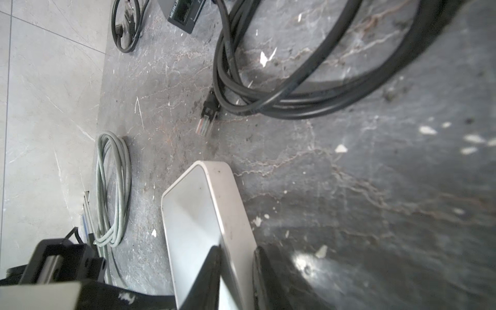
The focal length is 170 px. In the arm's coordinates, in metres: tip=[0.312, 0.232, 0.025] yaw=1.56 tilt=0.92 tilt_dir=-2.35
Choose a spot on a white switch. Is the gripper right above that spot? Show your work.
White switch: at (198, 214)
Spot straight below the gripper: (235, 254)
Error right in the image: about -0.022 m
Error up in the image: about 0.018 m
Image right, in the arm's axes = (cos(yaw), sin(yaw)) = (cos(1.56), sin(1.56)) = (0.011, 1.000)
Image up, in the arm's axes = (-sin(yaw), cos(yaw)) = (-1.000, 0.011)
Move = error right * image right + error up * image up = -0.022 * (0.011, 1.000) + 0.018 * (-1.000, 0.011) = (-0.018, -0.022) m
New position = tip + move = (0.312, 0.232) + (-0.018, -0.022) = (0.294, 0.210) m
Distance to move = sqrt((-0.018)^2 + (-0.022)^2) = 0.028 m
Lined up (within 0.02 m)? 0.028 >= 0.02, so no
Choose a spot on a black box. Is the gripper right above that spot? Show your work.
Black box: at (189, 22)
Spot straight below the gripper: (235, 254)
Error right in the image: about -0.065 m
Error up in the image: about 0.174 m
Image right, in the arm's axes = (cos(yaw), sin(yaw)) = (cos(1.56), sin(1.56)) = (0.011, 1.000)
Image up, in the arm's axes = (-sin(yaw), cos(yaw)) = (-1.000, 0.011)
Move = error right * image right + error up * image up = -0.065 * (0.011, 1.000) + 0.174 * (-1.000, 0.011) = (-0.175, -0.063) m
New position = tip + move = (0.312, 0.232) + (-0.175, -0.063) = (0.137, 0.169) m
Distance to move = sqrt((-0.175)^2 + (-0.063)^2) = 0.186 m
Lined up (within 0.02 m)? 0.186 >= 0.02, so no
